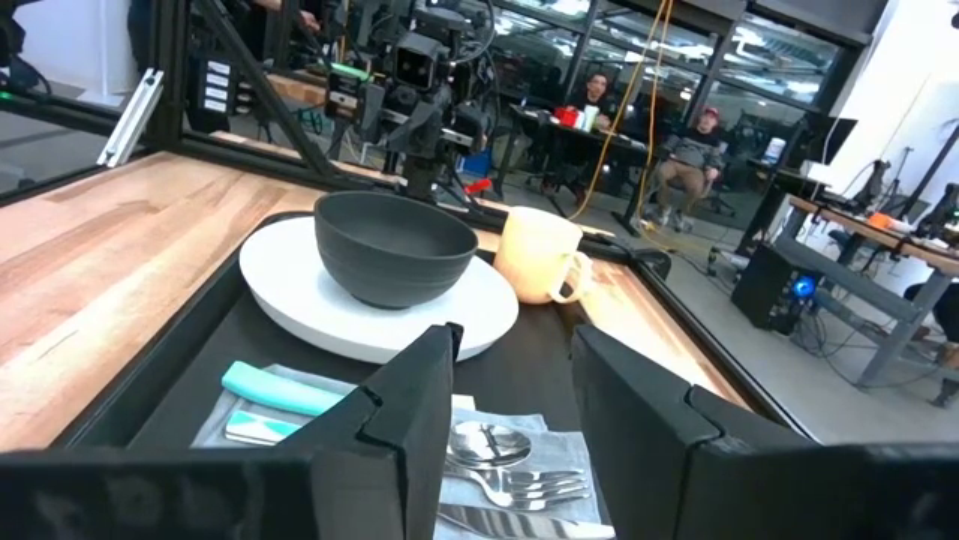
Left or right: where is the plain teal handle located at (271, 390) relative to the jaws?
Left.
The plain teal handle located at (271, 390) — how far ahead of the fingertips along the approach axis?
Approximately 15.7 cm.
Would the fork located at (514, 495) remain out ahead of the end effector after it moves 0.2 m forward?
No.
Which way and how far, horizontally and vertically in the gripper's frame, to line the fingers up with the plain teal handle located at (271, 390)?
Left 13.6 cm, down 11.7 cm.
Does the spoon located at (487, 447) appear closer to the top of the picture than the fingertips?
No.
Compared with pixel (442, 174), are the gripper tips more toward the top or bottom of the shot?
Bottom.
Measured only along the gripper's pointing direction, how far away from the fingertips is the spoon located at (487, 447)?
Approximately 16.2 cm.
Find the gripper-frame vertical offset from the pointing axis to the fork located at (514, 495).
Down 17.6 cm.
